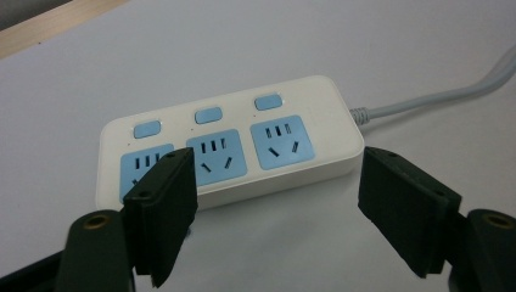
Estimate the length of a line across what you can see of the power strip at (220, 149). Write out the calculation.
Actual size: about 16.6 cm
Edge pixels: (97, 177), (353, 121)
Apparent size = sqrt((353 - 97)^2 + (177 - 121)^2) = 262 px
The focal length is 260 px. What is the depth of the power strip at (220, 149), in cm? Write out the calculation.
Depth = focal length * actual size / apparent size = 260 * 16.6 / 262 = 16.5 cm
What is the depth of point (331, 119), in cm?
17.5
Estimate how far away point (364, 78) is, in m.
0.229
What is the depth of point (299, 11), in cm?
28.3
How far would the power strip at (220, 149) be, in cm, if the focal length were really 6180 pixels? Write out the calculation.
Depth = focal length * actual size / apparent size = 6180 * 16.6 / 262 = 391.6 cm
